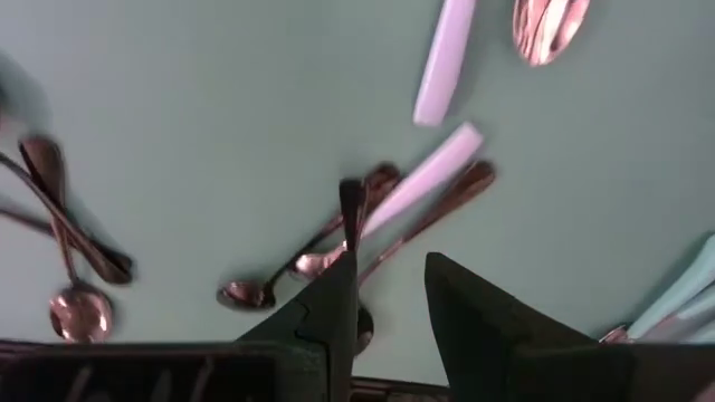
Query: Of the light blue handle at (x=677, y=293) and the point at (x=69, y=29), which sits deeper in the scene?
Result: light blue handle at (x=677, y=293)
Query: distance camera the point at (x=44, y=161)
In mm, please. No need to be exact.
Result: 188
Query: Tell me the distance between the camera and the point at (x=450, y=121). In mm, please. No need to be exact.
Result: 185
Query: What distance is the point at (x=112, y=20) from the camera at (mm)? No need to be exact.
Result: 151
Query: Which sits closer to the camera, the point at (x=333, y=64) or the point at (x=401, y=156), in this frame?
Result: point at (x=333, y=64)
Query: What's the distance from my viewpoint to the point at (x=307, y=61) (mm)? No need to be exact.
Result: 164
